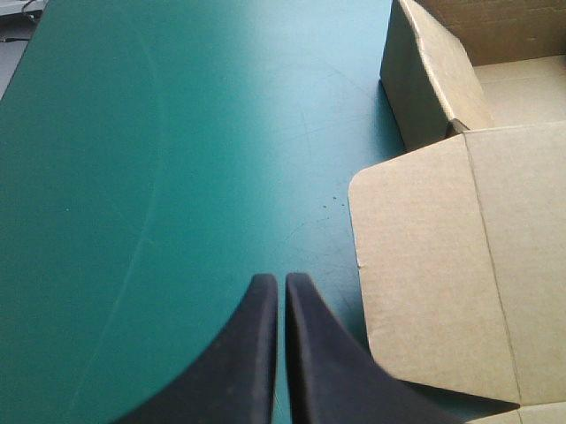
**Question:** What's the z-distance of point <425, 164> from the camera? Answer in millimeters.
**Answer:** 272 mm

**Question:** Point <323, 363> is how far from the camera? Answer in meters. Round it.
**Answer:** 0.07 m

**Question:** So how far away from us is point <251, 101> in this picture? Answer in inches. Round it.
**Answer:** 20 in

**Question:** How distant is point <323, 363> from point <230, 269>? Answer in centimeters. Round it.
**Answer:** 30 cm

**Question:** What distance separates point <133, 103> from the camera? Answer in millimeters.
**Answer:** 504 mm

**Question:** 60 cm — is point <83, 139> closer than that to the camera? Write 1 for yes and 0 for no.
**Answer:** 1

